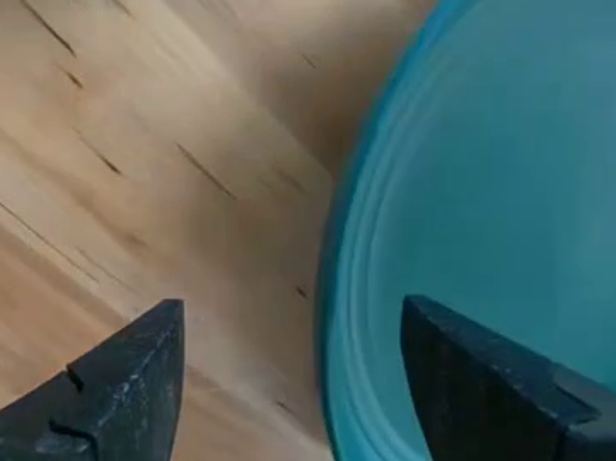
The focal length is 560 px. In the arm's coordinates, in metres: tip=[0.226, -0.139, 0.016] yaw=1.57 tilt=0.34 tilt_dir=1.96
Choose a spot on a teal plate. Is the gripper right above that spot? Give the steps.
Teal plate: at (553, 200)
Going straight down, the gripper lands at: (245, 271)
Error right in the picture ≈ 0.090 m
Error up in the picture ≈ 0.014 m
Picture right, in the arm's axes = (cos(yaw), sin(yaw)) = (cos(1.57), sin(1.57)) = (0.001, 1.000)
Picture up, in the arm's axes = (-sin(yaw), cos(yaw)) = (-1.000, 0.001)
Move = error right × picture right + error up × picture up = 0.090 × (0.001, 1.000) + 0.014 × (-1.000, 0.001) = (-0.014, 0.090) m
New position = tip + move = (0.226, -0.139) + (-0.014, 0.090) = (0.212, -0.049) m
Length of the move = √((-0.014)² + 0.090²) = 0.091 m
Lined up (within 0.02 m)? 0.091 ≥ 0.02, so no
